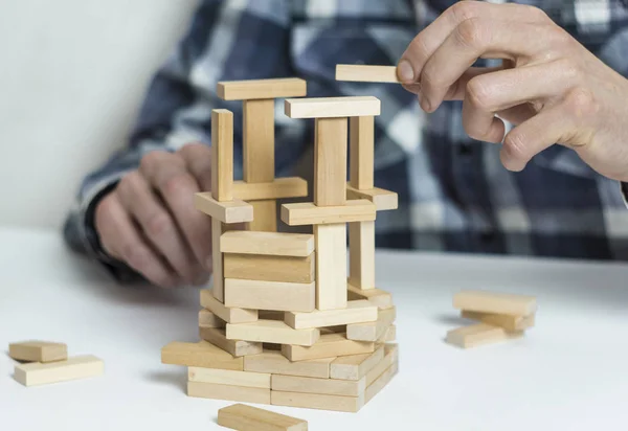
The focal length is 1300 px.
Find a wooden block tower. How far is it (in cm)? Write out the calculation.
Position in the image: (293, 276)
Endpoints: (287, 405), (296, 78)
Apparent span = √((296 − 287)² + (405 − 78)²) = 327 px
Physical span ≈ 26.6 cm
Distance from the camera = focal length × physical span / apparent span = 1300 × 26.6 / 327 = 105.7 cm
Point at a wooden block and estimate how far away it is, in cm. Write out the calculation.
Position in the image: (332, 107)
Endpoints: (285, 108), (379, 106)
Apparent span = √((379 − 285)² + (108 − 106)²) = 94 px
Physical span ≈ 7.5 cm
Distance from the camera = focal length × physical span / apparent span = 1300 × 7.5 / 94 = 103.7 cm
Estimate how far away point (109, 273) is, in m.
1.45
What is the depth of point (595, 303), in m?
1.31
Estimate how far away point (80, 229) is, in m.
1.51
